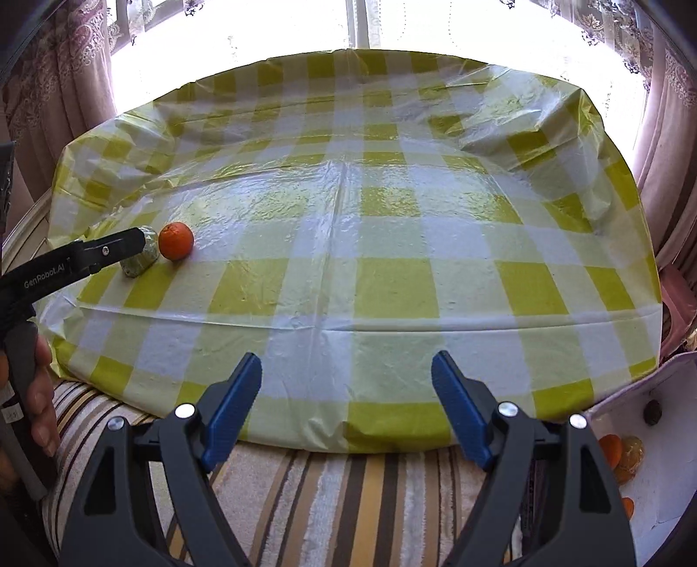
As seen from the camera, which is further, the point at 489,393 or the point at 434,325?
the point at 434,325

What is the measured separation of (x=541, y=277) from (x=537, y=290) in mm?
19

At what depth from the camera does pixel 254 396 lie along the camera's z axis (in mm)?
97

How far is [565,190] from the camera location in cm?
23.9

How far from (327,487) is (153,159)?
0.622 m

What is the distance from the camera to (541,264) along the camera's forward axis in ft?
0.629

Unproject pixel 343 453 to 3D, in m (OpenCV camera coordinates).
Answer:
(-0.002, 0.090, 0.126)

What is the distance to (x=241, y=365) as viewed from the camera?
9.9 centimetres

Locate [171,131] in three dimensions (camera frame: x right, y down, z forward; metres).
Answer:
(-0.401, -0.355, 0.436)

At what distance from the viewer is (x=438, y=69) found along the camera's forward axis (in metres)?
0.407

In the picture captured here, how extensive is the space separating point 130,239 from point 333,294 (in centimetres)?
15.1

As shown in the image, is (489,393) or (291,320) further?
(291,320)

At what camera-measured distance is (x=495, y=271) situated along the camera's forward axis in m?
0.190

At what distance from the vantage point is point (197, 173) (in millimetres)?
371

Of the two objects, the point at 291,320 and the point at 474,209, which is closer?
the point at 291,320

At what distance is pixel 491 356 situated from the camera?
146 millimetres

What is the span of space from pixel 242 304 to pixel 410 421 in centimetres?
13.9

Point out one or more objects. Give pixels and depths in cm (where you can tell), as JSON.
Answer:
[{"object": "striped cushion", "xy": [327, 492], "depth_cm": 10.8}, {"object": "small dark fruit", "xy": [653, 411]}]
